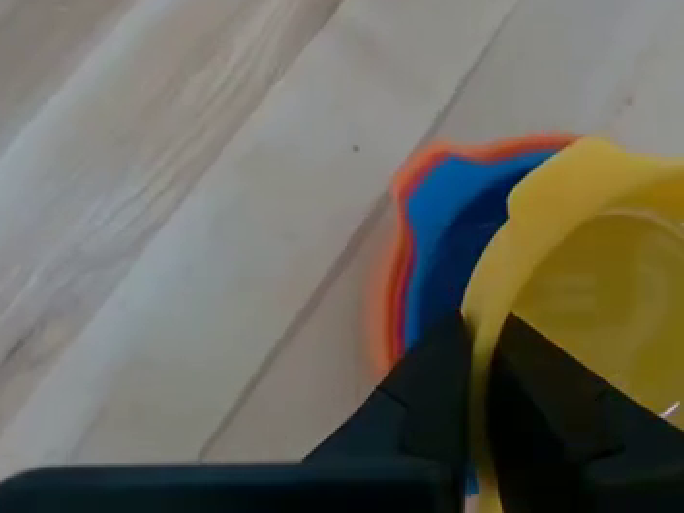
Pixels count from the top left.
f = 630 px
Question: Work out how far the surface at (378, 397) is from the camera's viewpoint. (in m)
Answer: 0.074 m

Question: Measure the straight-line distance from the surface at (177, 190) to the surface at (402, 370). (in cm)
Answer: 11.6 cm

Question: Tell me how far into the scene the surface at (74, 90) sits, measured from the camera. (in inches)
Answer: 6.9 in

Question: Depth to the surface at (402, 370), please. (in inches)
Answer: 3.2 in

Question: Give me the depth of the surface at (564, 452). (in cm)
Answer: 6.1 cm

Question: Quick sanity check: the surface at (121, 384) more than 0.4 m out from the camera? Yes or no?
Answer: no

